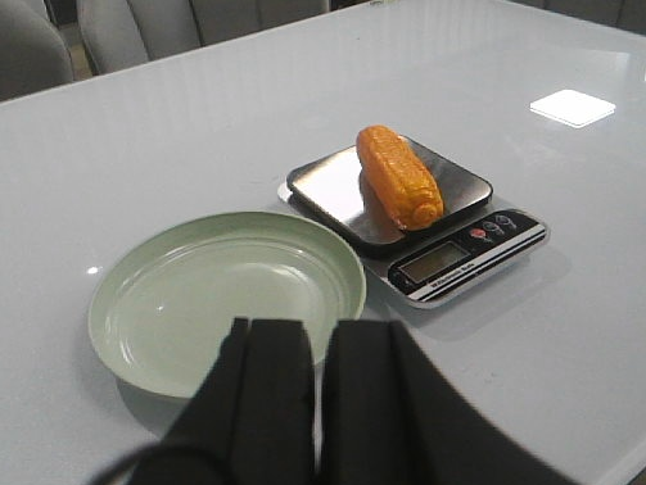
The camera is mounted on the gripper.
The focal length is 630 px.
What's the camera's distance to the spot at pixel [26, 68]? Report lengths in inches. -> 39.4in
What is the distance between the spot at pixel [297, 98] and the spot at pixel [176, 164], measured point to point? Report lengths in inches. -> 7.8in
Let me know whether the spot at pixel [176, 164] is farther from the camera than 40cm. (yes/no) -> yes
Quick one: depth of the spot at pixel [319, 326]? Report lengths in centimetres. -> 44.7cm
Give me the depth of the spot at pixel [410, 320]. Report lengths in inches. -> 18.1in
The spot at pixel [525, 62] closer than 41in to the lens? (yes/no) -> yes
